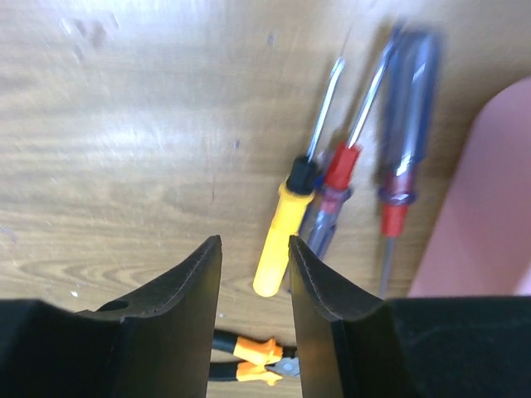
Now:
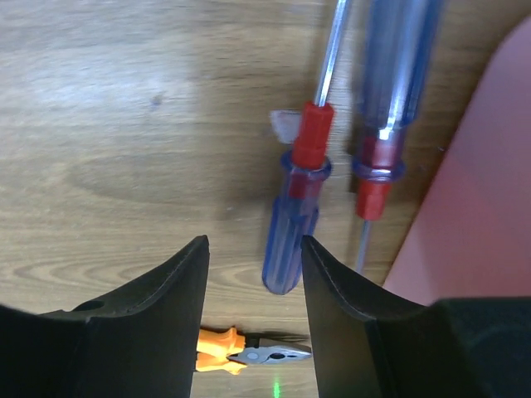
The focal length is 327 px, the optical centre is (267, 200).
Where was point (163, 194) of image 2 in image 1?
[231, 212]
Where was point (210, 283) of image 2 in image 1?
[255, 292]
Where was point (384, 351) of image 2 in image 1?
on the gripper
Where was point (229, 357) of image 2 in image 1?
[267, 367]
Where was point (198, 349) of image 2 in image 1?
[241, 357]
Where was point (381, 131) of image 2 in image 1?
[398, 165]
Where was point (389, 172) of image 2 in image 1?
[405, 197]
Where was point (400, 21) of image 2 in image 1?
[408, 94]
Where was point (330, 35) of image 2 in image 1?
[362, 101]
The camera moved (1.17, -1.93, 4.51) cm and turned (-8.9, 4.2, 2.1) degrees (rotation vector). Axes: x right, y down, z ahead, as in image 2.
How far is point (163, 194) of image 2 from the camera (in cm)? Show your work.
Same point in image 1: (231, 212)
Lens distortion: small
Without the rotation = (231, 212) rotated by (8.9, -4.2, -2.1) degrees = (206, 163)
Parallax in x = 206 - 163 = 43 px
Pixels from centre = 206 - 267 = -61 px
Depth = (focal length × move right - pixels from centre × move ahead) / parallax = (327 × 1.17 - (-61) × 4.51) / 43 = (382.59 - (-275.11)) / 43 = 657.7 / 43 = 15.3 cm
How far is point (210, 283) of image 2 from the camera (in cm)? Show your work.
Same point in image 1: (255, 292)
Lens distortion: small
Without the rotation = (255, 292) rotated by (8.9, -4.2, -2.1) degrees = (234, 240)
Parallax in y = 240 - 283 = -43 px
Pixels from centre = 240 - 200 = 40 px
Depth = (focal length × move down - pixels from centre × move ahead) / parallax = (327 × (-1.93) - 40 × 4.51) / (-43) = (-631.11 - 180.4) / (-43) = -811.51 / (-43) = 18.9 cm
